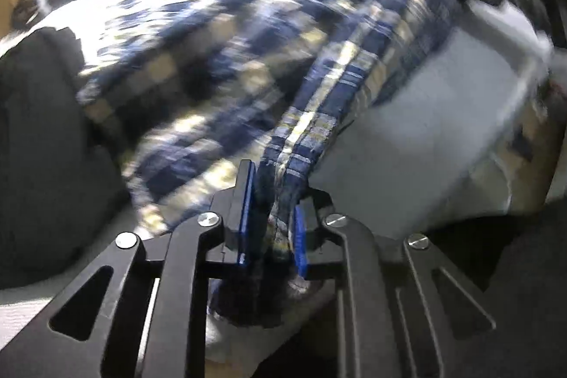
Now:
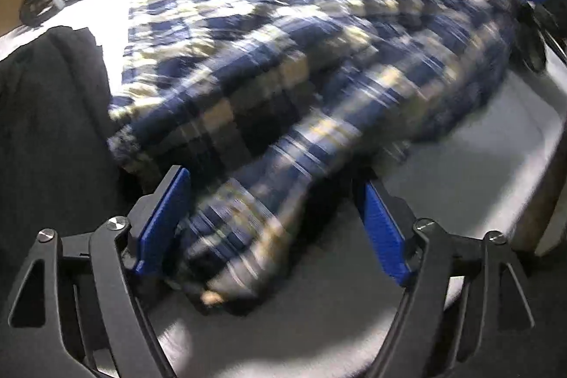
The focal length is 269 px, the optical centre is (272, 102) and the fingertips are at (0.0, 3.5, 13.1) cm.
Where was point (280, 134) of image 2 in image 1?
[216, 81]
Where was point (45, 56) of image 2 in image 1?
[33, 49]
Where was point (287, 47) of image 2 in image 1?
[217, 11]
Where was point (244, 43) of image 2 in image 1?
[186, 12]
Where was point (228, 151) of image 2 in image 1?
[175, 100]
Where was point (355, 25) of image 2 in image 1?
out of view
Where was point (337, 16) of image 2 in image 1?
out of view
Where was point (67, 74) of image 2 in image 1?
[51, 59]
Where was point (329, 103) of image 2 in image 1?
[255, 54]
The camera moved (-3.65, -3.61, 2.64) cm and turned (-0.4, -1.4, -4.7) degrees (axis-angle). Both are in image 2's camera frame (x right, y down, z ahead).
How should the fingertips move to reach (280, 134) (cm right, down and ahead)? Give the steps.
In image 1: (216, 81)
Lens distortion: small
Corrected for the turn = (216, 81) rotated by (0.4, 1.4, 4.7) degrees = (225, 75)
Shift in y = 75 − 134 = -59 px
Pixels from centre = 75 − 102 = -27 px
Depth = (focal length × move down − pixels from centre × move ahead) ÷ shift = (269 × (-3.61) − (-27) × 2.64) ÷ (-59) = (-971.09 − (-71.28)) ÷ (-59) = -899.81 ÷ (-59) = 15.3 cm
Right of the camera = (x − centre x) × depth ÷ focal length = (280 − 272) × 15.3 ÷ 269 = 0.5 cm
Down from the camera = (y − centre y) × depth ÷ focal length = (134 − 102) × 15.3 ÷ 269 = 1.8 cm
Offset = (right, down, depth) − fingertips = (0.5, 1.8, 15.3) − (0.0, 3.5, 13.1) = (0.5, -1.7, 2.2) cm
Would the fingertips close on that exact spot? no
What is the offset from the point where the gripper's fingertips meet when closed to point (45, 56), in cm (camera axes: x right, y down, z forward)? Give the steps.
In image 1: (33, 49)
Lens distortion: too large to triangulate
Depth ≈ 16.6 cm
Right of the camera ≈ -19.4 cm
Down from the camera ≈ -3.9 cm
Offset = (right, down, depth) − fingertips = (-19.4, -3.9, 16.6) − (0.0, 3.5, 13.1) = (-19.4, -7.4, 3.5) cm
Would the fingertips close on that exact spot? no
